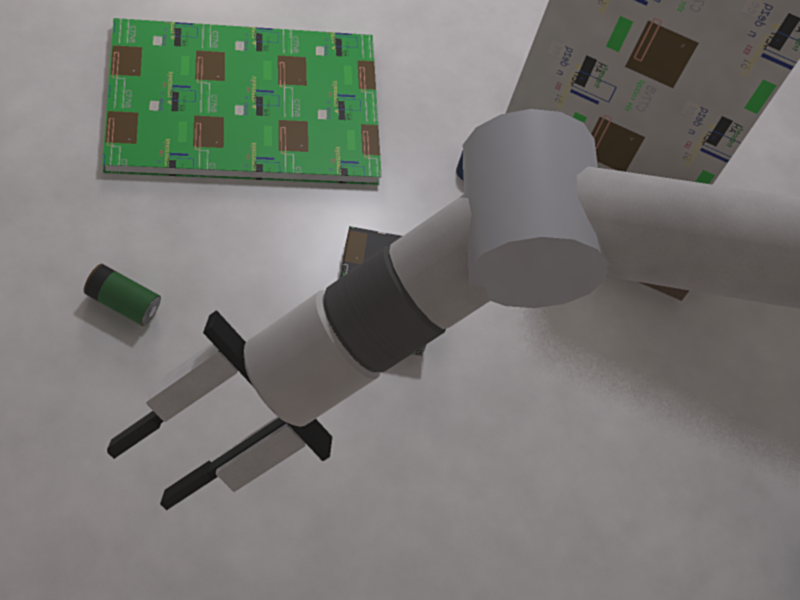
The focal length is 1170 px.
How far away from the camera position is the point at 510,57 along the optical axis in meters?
1.05

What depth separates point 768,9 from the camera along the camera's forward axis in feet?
2.59

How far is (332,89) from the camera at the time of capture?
0.98 metres

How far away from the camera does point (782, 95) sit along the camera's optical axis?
3.545 ft

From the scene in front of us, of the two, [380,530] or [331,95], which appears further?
[331,95]

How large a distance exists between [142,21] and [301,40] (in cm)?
13.5

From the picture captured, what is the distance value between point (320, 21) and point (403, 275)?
51.8 cm

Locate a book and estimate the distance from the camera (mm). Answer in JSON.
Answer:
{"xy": [241, 103], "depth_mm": 960}

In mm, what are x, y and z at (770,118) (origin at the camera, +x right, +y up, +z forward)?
(338, 166, 1064)

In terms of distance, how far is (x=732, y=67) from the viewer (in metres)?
0.84

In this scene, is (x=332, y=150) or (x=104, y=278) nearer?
(x=104, y=278)

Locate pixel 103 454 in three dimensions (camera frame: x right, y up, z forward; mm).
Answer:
(-206, -107, 810)

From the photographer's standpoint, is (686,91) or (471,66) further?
(471,66)

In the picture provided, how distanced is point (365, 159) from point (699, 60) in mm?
274

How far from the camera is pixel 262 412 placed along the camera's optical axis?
2.769ft

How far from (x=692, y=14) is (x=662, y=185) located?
1.041 ft

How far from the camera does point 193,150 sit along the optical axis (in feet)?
3.05

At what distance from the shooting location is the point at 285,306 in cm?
88.9
